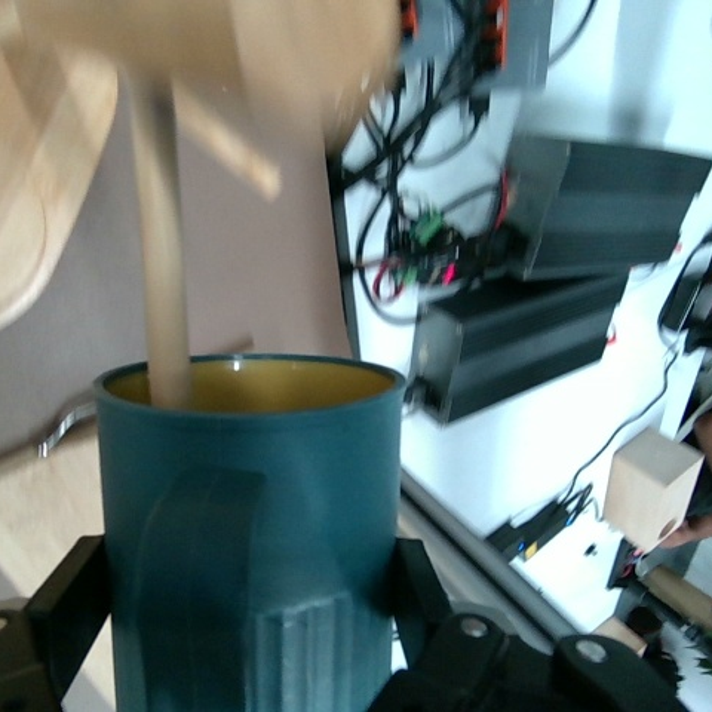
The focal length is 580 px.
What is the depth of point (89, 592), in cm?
13.9
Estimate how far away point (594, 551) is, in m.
1.18
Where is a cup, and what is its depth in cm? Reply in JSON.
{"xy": [248, 527], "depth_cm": 10.6}
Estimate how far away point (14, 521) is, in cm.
40.9
